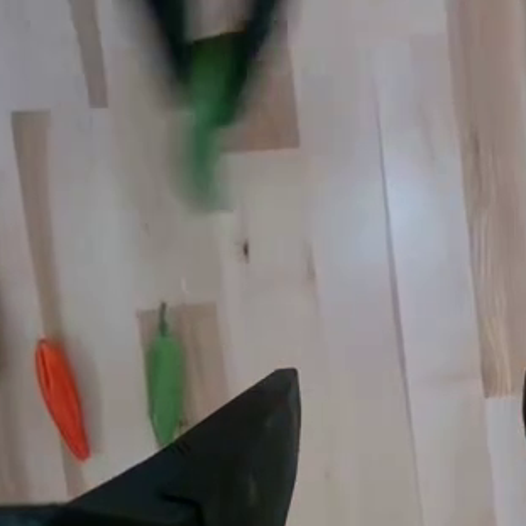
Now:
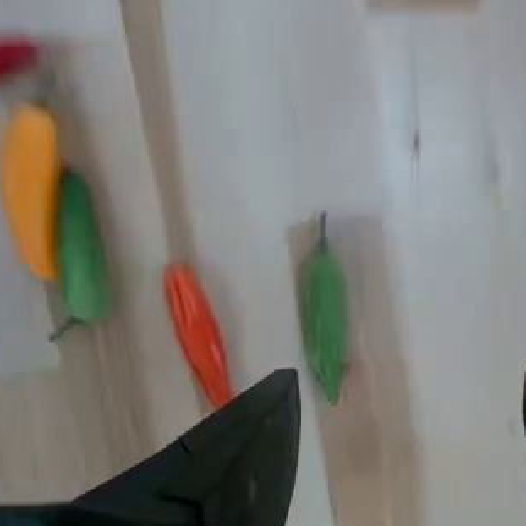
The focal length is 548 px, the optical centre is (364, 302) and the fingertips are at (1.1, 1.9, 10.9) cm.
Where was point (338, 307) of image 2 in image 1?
[176, 376]
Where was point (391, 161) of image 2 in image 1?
[226, 264]
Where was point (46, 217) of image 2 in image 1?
out of view
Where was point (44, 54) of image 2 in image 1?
out of view
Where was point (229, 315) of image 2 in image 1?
[88, 382]
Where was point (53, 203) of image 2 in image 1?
out of view
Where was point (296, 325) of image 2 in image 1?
[144, 391]
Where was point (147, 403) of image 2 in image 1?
[21, 447]
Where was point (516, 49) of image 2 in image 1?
[332, 180]
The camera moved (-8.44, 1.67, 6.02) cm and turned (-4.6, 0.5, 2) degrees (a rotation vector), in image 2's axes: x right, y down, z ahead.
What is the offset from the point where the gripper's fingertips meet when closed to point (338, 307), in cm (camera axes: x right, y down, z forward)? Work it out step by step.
Same point in image 1: (176, 376)
Lens distortion: small
With the camera's turn undone = (176, 376) rotated by (4.6, -0.5, -2) degrees = (174, 338)
Parallax in x = 174 - 338 = -164 px
Pixels from centre = 174 - 364 = -190 px
Depth = (focal length * move right - pixels from centre * move ahead) / parallax = (548 * (-8.44) - (-190) * 6.02) / (-164) = (-4625.12 - (-1143.8)) / (-164) = -3481.32 / (-164) = 21.2 cm
Right of the camera = (x - centre x) * depth / focal length = (338 - 364) * 21.2 / 548 = -1.0 cm
Down from the camera = (y - centre y) * depth / focal length = (307 - 302) * 21.2 / 548 = 0.2 cm
From the fingertips = (right, down, depth) - fingertips = (-1.0, 0.2, 21.2) - (1.1, 1.9, 10.9) = (-2.1, -1.7, 10.3) cm
Would the fingertips close on that exact spot? no
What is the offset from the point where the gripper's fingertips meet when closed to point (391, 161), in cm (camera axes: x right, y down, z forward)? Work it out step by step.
Same point in image 1: (226, 264)
Lens distortion: small
With the camera's turn undone = (226, 264) rotated by (4.6, -0.5, -2) degrees = (218, 224)
Parallax in x = 218 - 391 = -173 px
Pixels from centre = 218 - 364 = -146 px
Depth = (focal length * move right - pixels from centre * move ahead) / parallax = (548 * (-8.44) - (-146) * 6.02) / (-173) = (-4625.12 - (-878.92)) / (-173) = -3746.2 / (-173) = 21.7 cm
Right of the camera = (x - centre x) * depth / focal length = (391 - 364) * 21.7 / 548 = 1.1 cm
Down from the camera = (y - centre y) * depth / focal length = (161 - 302) * 21.7 / 548 = -5.6 cm
From the fingertips = (right, down, depth) - fingertips = (1.1, -5.6, 21.7) - (1.1, 1.9, 10.9) = (0.0, -7.5, 10.8) cm
Would the fingertips close on that exact spot? no
